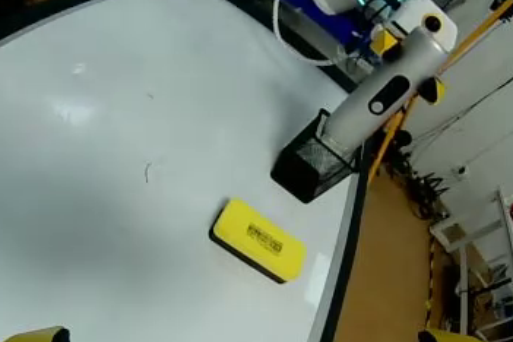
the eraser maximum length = 116 mm
